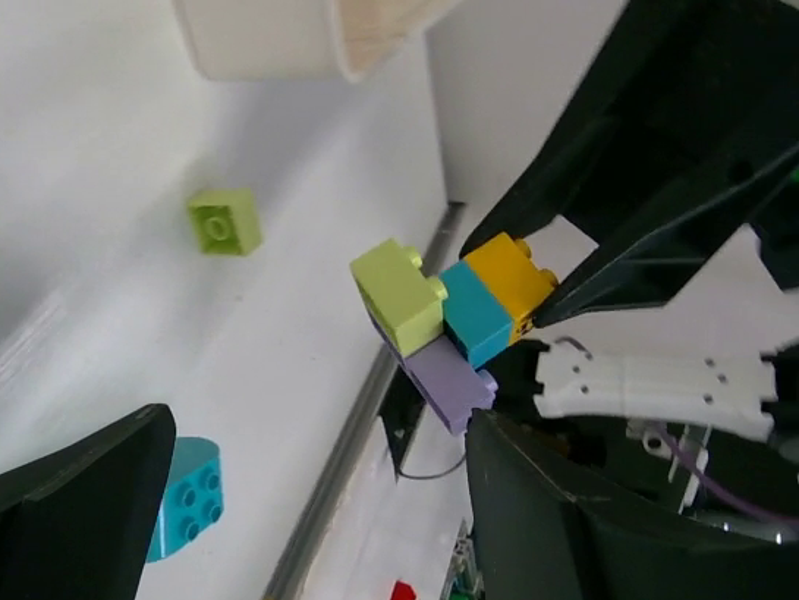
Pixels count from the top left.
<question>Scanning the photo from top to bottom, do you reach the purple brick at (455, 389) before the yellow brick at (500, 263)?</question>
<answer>No</answer>
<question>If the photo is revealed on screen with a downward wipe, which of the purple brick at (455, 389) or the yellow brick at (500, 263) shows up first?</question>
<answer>The yellow brick</answer>
